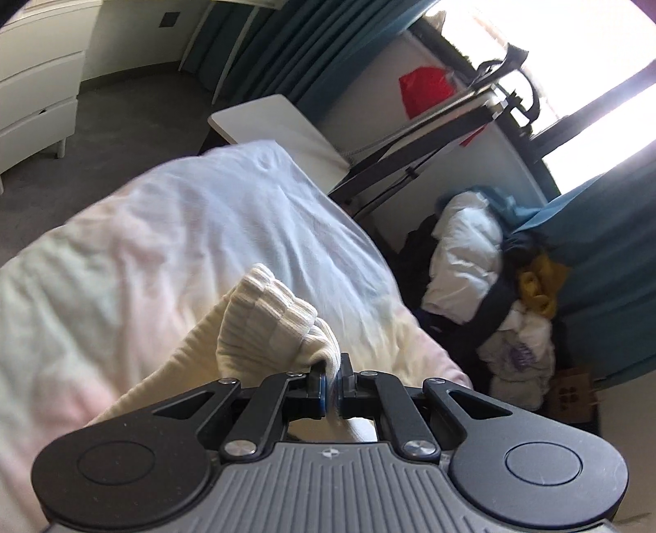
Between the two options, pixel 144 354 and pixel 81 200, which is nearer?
pixel 144 354

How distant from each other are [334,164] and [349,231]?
602 mm

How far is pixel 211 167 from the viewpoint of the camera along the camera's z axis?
0.302m

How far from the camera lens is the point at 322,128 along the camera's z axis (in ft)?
4.398

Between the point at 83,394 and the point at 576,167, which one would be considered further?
the point at 576,167

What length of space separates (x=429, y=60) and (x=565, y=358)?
1.667 meters

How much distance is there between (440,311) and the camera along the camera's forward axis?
2.842 feet

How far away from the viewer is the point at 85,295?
0.612 ft

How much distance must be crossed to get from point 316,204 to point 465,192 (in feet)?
2.725

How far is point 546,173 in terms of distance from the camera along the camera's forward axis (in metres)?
1.077

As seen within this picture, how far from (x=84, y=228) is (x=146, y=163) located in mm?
1005

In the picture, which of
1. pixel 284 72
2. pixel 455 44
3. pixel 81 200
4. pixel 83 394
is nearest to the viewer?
pixel 83 394

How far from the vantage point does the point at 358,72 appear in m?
1.097

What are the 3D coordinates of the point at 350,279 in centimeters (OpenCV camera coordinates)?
(2.5, -0.4, 36.7)

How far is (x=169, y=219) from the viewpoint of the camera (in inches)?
9.95

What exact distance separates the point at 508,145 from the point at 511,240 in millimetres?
436

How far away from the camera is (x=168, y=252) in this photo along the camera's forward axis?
0.243 m

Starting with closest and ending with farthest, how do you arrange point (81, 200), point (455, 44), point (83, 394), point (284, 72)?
point (83, 394) < point (81, 200) < point (455, 44) < point (284, 72)

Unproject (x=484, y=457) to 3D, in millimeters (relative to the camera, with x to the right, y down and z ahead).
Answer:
(33, 38, 52)

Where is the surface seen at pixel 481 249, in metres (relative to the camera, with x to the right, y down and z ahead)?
(0.485, -0.110, 0.894)

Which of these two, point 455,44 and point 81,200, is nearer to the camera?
point 81,200

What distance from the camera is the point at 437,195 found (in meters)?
1.240

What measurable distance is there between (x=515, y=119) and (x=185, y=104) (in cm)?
152.6
